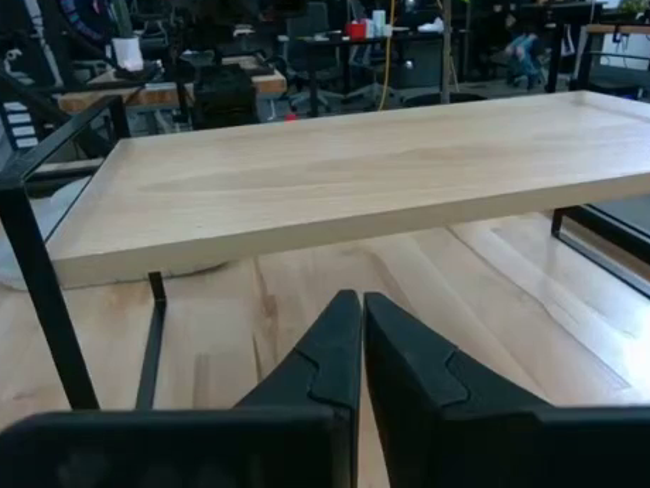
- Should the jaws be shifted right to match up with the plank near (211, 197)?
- nope
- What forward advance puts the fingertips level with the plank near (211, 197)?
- ~12.1 cm
